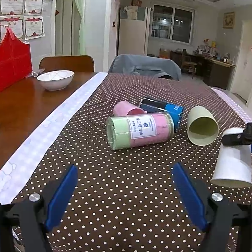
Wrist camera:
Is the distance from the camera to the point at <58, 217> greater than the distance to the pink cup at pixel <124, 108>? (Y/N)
N.
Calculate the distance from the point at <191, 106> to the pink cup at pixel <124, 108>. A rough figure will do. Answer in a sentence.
The 3D distance between the point at <191, 106> and the pink cup at pixel <124, 108> comes to 12 inches.
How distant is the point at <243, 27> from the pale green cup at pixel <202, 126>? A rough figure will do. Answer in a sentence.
The segment joining the pale green cup at pixel <202, 126> and the point at <243, 27> has a length of 166 inches.
